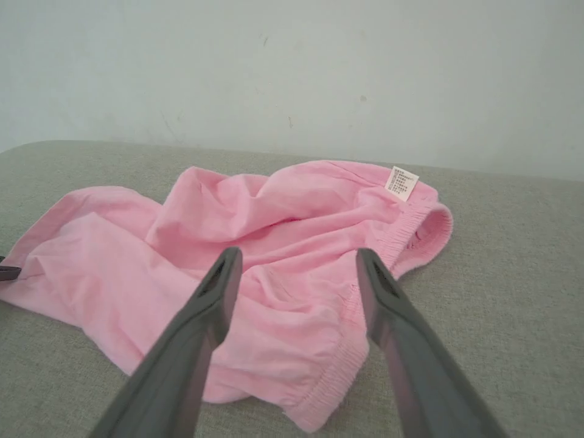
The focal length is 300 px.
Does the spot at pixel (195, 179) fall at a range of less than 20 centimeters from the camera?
No.

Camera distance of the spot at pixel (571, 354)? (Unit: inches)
About 7.2 inches.

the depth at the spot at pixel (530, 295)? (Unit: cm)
About 22.0 centimeters.

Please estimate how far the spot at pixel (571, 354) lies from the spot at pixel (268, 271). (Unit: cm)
About 21.0 centimeters.

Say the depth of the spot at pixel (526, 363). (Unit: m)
About 0.182 meters.

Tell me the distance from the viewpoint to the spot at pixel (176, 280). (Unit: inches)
About 8.1 inches.

